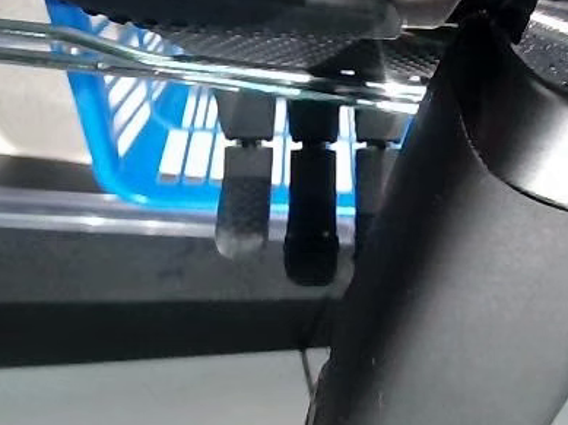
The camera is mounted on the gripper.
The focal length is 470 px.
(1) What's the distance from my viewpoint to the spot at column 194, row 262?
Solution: 74.5 cm.
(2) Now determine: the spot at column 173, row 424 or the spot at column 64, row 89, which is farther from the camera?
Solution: The spot at column 173, row 424.
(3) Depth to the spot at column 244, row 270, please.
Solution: 77.5 cm.
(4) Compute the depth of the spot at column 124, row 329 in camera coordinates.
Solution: 81.6 cm.
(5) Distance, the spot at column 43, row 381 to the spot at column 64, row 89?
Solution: 44.9 cm.
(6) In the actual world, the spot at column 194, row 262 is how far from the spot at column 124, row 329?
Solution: 17.7 cm.
